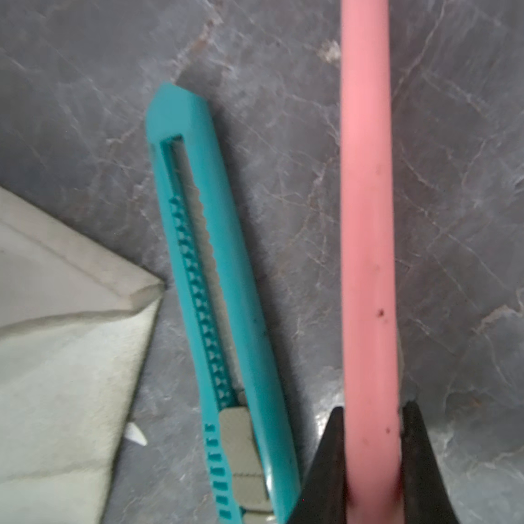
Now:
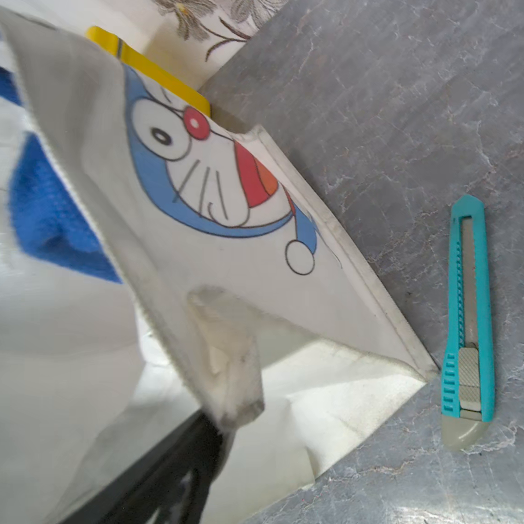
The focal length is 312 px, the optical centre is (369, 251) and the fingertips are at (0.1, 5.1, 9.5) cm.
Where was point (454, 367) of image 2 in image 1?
[219, 445]
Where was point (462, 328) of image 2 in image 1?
[219, 370]
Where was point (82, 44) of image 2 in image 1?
out of view
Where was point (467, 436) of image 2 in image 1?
out of view
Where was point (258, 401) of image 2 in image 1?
out of view
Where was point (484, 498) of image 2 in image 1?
out of view
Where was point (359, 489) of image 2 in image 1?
out of view
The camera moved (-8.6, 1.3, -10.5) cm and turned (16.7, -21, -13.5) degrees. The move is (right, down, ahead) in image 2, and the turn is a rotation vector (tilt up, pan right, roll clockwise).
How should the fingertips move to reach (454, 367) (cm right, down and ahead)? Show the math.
Same point in image 1: (219, 445)
Lens distortion: small
Corrected for the turn = (219, 445) rotated by (-16.7, 21, 13.5) degrees = (271, 525)
Parallax in x = 271 - 454 = -183 px
Pixels from centre = 271 - 369 = -98 px
Depth = (focal length * move right - pixels from centre * move ahead) / parallax = (312 * (-8.6) - (-98) * (-10.5)) / (-183) = (-2683.2 - 1029) / (-183) = -3712.2 / (-183) = 20.3 cm
Right of the camera ~ 5.6 cm
Down from the camera ~ 7.1 cm
From the fingertips = (right, down, depth) - fingertips = (5.6, 7.1, 20.3) - (0.1, 5.1, 9.5) = (5.5, 2.0, 10.8) cm
Between the fingers? no
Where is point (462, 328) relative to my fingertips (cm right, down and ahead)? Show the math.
Same point in image 1: (219, 370)
Lens distortion: small
Corrected for the turn = (219, 370) rotated by (-16.7, 21, 13.5) degrees = (298, 438)
Parallax in x = 298 - 462 = -164 px
Pixels from centre = 298 - 369 = -71 px
Depth = (focal length * move right - pixels from centre * move ahead) / parallax = (312 * (-8.6) - (-71) * (-10.5)) / (-164) = (-2683.2 - 745.5) / (-164) = -3428.7 / (-164) = 20.9 cm
Right of the camera ~ 6.2 cm
Down from the camera ~ 4.9 cm
From the fingertips = (right, down, depth) - fingertips = (6.2, 4.9, 20.9) - (0.1, 5.1, 9.5) = (6.1, -0.2, 11.4) cm
Between the fingers? no
